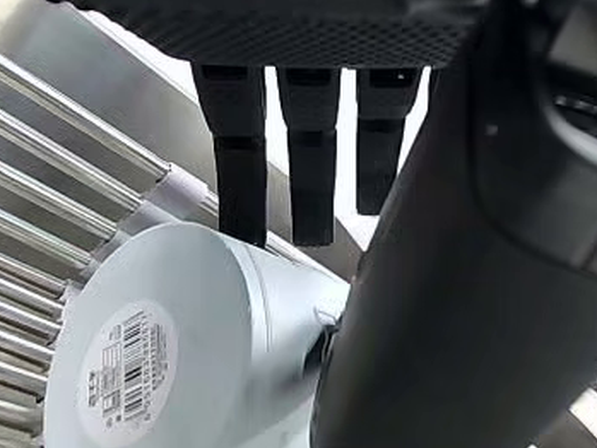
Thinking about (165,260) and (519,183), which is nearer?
(519,183)

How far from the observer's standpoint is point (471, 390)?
2.23 inches

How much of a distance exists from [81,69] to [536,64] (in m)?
0.282

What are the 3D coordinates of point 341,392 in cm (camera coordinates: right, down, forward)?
(0.6, 2.3, 7.0)

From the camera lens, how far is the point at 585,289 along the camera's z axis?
47mm

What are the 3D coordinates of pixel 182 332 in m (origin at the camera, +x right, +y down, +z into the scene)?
(-0.026, 0.025, 0.120)

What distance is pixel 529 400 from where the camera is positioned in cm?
5.5

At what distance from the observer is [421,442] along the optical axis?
65 millimetres

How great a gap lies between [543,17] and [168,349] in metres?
0.104

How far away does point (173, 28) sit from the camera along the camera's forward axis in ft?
0.234

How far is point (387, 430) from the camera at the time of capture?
0.217ft

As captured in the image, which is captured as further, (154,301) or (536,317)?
(154,301)

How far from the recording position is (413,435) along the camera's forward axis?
6.4 centimetres

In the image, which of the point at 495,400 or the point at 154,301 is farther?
the point at 154,301

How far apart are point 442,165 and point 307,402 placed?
7.8cm

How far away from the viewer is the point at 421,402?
0.061 metres

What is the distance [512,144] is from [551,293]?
15 mm

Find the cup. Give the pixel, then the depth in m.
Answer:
(165,395), 0.116 m
